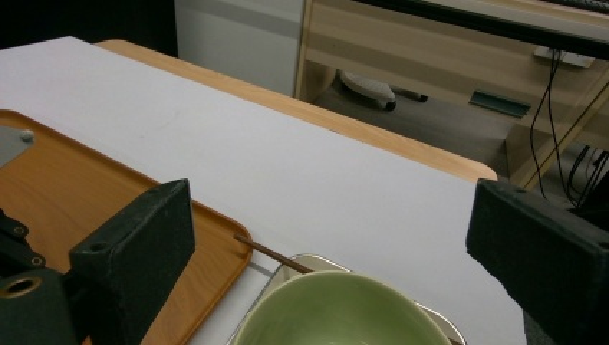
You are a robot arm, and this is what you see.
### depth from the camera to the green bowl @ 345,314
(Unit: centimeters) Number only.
20.1

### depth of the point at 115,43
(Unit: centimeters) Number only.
64.7

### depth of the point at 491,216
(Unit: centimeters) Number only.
7.9

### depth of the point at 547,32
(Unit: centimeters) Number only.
82.7

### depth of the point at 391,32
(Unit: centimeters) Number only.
129.3

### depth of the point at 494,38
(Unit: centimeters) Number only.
113.9

